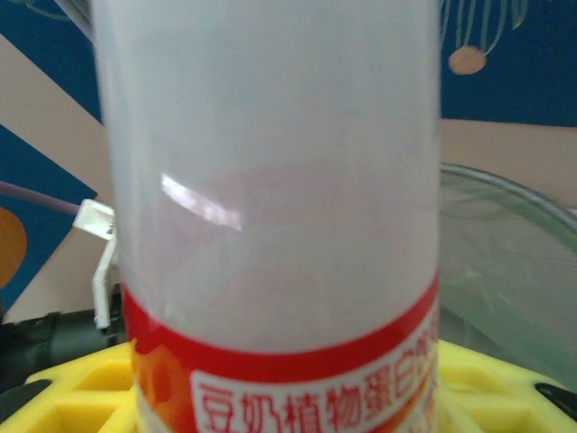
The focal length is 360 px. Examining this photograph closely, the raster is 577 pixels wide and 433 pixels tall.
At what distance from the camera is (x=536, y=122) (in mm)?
394

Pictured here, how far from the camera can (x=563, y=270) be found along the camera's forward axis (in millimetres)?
205

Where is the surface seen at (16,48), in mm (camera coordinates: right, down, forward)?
(-415, -258, 539)

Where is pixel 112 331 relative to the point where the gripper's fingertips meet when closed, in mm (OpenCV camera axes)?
(-108, 37, 121)

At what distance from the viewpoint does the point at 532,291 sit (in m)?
0.229

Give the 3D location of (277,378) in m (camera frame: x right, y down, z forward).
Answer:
(-0.001, 0.023, 0.051)

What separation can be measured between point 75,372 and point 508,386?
0.262ft

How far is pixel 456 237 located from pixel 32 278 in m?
0.693

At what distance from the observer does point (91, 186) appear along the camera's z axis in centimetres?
67.6

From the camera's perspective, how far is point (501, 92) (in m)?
0.385

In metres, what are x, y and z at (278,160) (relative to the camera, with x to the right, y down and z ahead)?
(-0.001, -0.008, 0.050)

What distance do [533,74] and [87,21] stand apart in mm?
659

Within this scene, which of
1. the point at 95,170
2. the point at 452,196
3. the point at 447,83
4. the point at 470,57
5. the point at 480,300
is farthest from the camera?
the point at 95,170

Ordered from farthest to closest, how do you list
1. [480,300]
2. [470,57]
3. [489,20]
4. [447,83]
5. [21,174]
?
[21,174] > [447,83] > [470,57] > [489,20] > [480,300]

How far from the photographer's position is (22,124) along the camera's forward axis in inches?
22.26

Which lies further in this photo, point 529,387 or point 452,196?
point 452,196

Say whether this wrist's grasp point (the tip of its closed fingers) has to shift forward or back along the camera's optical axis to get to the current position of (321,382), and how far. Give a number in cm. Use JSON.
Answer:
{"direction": "back", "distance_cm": 4.2}

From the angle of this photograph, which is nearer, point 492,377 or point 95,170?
point 492,377

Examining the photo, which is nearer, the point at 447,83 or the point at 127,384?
the point at 127,384

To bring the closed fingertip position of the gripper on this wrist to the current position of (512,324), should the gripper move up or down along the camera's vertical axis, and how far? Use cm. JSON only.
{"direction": "down", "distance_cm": 4.4}

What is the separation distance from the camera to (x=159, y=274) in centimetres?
5.5

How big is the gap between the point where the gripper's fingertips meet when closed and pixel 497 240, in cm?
19.4

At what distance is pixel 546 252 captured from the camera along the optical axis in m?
0.210

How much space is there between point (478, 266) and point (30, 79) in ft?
2.226

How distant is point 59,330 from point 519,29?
0.441 metres

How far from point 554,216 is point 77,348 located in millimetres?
289

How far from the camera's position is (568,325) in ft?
0.709
